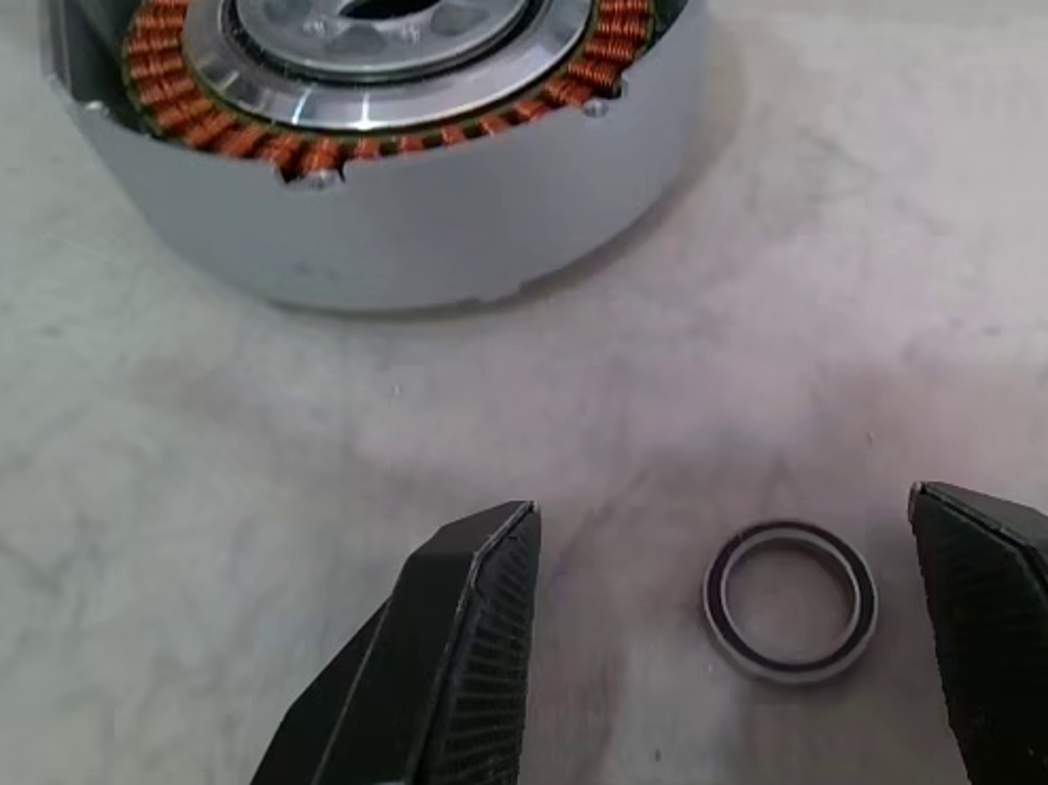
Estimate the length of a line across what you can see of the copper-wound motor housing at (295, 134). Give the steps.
Physical size ≈ 8.1 cm
Edges: (83, 134), (688, 134)
Size in pixels = 688 - 83 = 605 px
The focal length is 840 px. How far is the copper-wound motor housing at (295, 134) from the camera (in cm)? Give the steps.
Distance from the camera = focal length * physical size / size in pixels = 840 * 8.1 / 605 = 11.2 cm
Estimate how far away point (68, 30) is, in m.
0.117
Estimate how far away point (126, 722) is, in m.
0.100
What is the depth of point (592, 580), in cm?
10.7
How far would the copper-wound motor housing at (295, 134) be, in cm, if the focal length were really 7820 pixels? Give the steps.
Distance from the camera = focal length * physical size / size in pixels = 7820 * 8.1 / 605 = 104.7 cm
